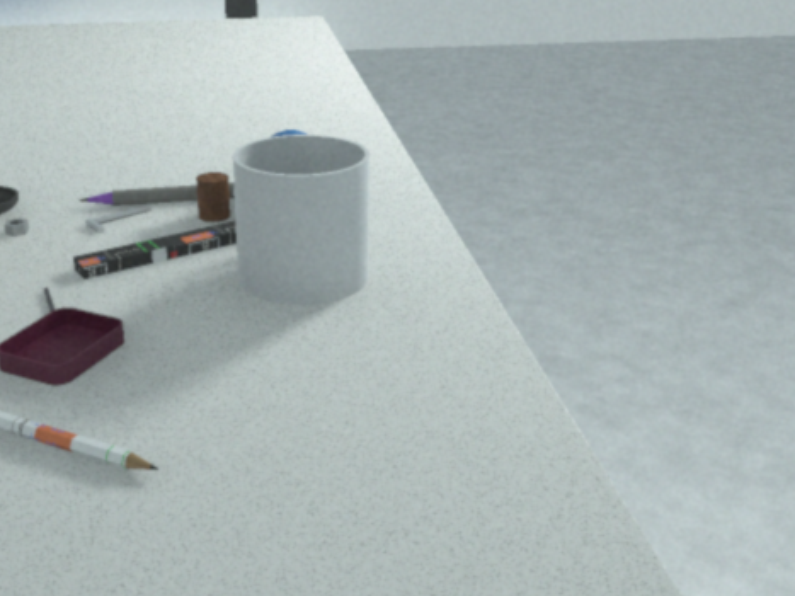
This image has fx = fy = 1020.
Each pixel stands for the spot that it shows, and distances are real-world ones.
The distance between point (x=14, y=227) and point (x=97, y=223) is 0.063 metres.
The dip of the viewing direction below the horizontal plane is 26°.
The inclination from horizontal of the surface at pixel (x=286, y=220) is 90°.
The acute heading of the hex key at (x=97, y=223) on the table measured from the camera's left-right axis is 43°.
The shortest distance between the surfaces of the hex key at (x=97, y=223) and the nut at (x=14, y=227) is 0.043 metres.
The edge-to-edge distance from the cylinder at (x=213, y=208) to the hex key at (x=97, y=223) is 0.041 metres.
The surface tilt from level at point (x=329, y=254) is 90°.
